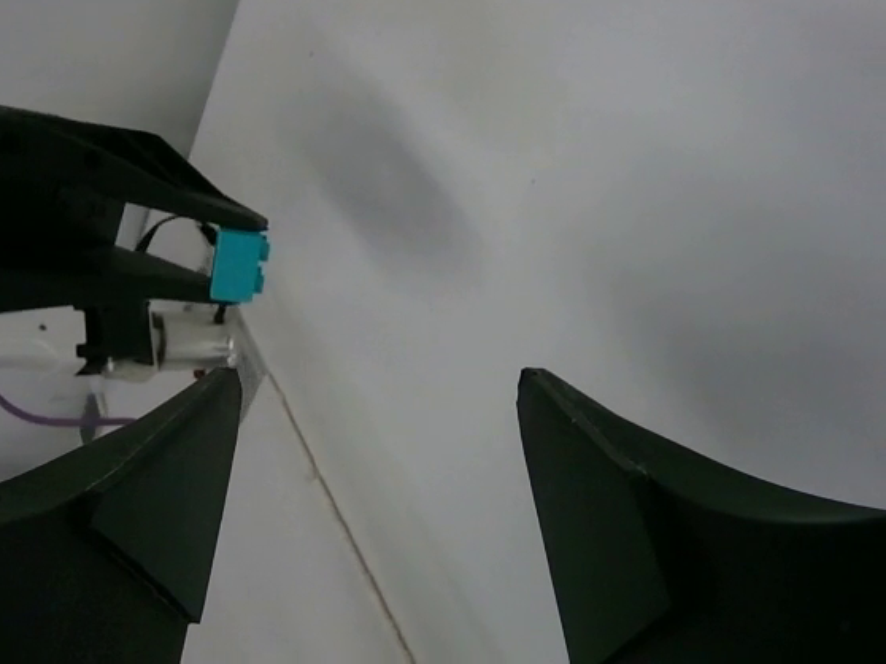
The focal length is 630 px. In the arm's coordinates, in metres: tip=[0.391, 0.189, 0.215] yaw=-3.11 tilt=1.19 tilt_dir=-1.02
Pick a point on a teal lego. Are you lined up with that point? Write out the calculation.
Teal lego: pixel (242, 251)
Spot straight below the gripper: (757, 359)
Error right in the picture ≈ -0.141 m
Error up in the picture ≈ 0.051 m
Picture right, in the arm's axes = (cos(yaw), sin(yaw)) = (cos(-3.11), sin(-3.11)) = (-1.000, -0.032)
Picture up, in the arm's axes = (-sin(yaw), cos(yaw)) = (0.032, -1.000)
Move = error right × picture right + error up × picture up = -0.141 × (-1.000, -0.032) + 0.051 × (0.032, -1.000) = (0.143, -0.046) m
Target = tip + move = (0.391, 0.189) + (0.143, -0.046) = (0.534, 0.143) m
Distance to move = √(0.143² + (-0.046)²) = 0.150 m
Lined up (within 0.02 m)? 0.150 ≥ 0.02, so no
